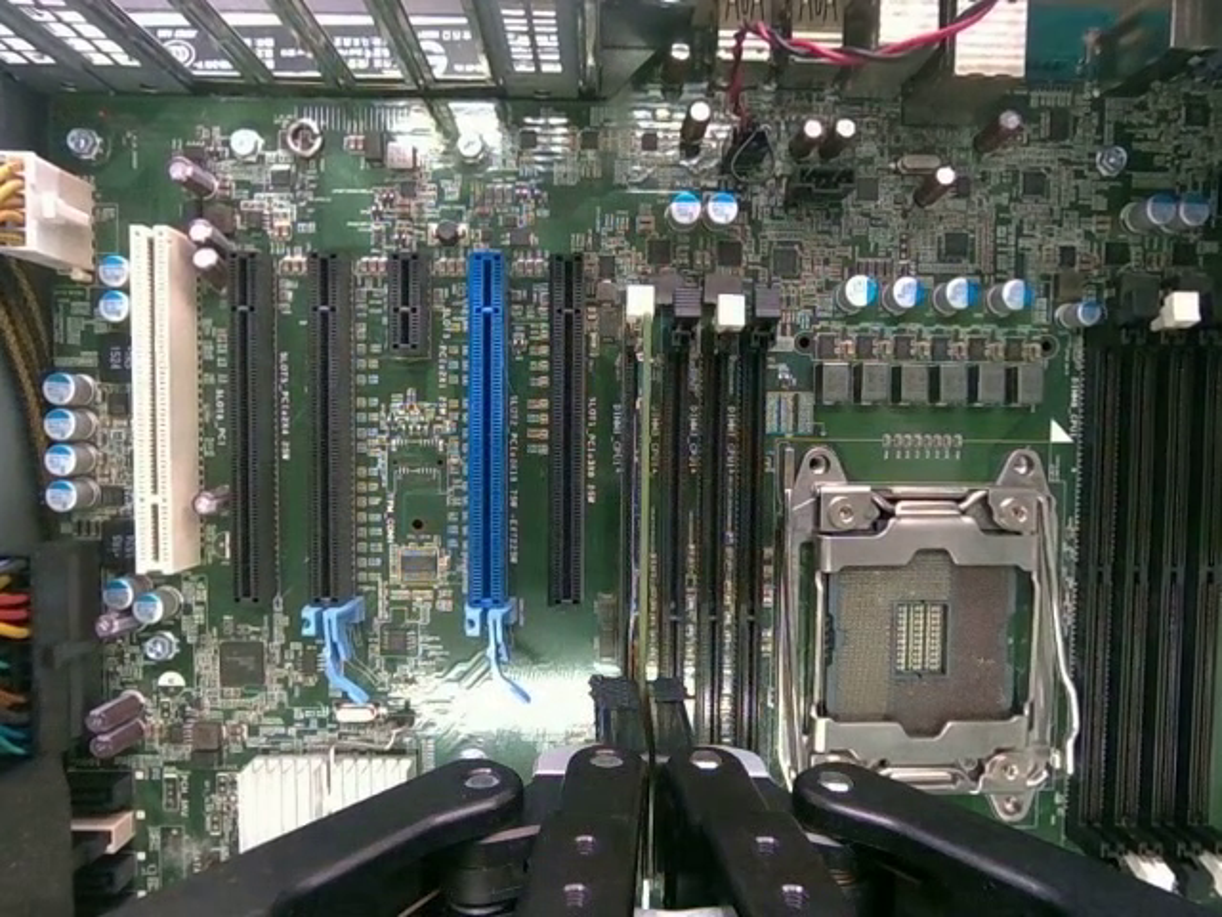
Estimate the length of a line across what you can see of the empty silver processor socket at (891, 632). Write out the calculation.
Physical span ≈ 7.7 cm
Opposite edges: (777, 631), (1062, 635)
Span in pixels = sqrt((1062 - 777)^2 + (635 - 631)^2) = 285 px
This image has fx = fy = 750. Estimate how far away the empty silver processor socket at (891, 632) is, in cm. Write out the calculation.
Depth = focal length * physical span / span in pixels = 750 * 7.7 / 285 = 20.3 cm
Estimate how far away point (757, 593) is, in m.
0.202
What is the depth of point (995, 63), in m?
0.170
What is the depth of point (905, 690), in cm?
20.2
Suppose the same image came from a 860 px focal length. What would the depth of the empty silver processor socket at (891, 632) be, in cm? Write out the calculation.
Depth = focal length * physical span / span in pixels = 860 * 7.7 / 285 = 23.2 cm
